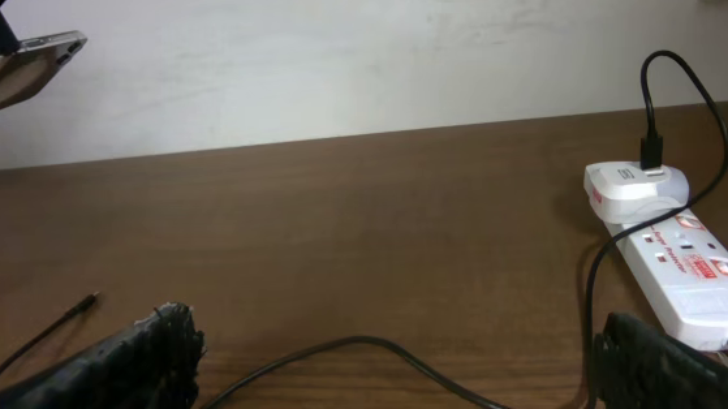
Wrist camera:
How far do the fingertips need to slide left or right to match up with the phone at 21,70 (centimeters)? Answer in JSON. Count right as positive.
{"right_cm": -23.5}
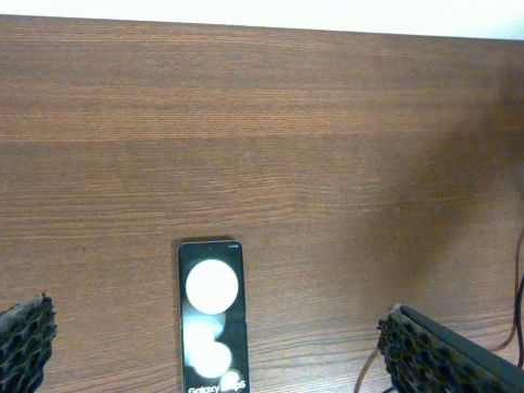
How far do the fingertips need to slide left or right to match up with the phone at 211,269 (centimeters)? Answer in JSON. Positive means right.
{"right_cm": -1.5}
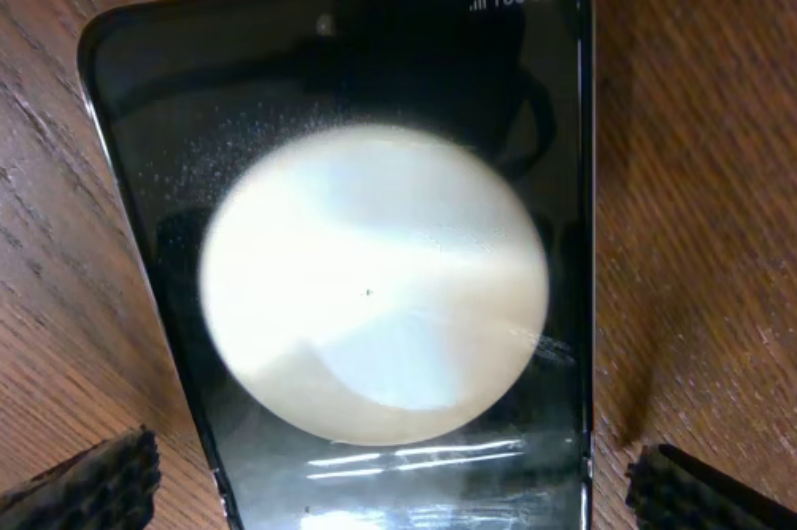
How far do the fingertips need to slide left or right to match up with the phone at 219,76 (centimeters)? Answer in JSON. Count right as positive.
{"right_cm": -2.8}
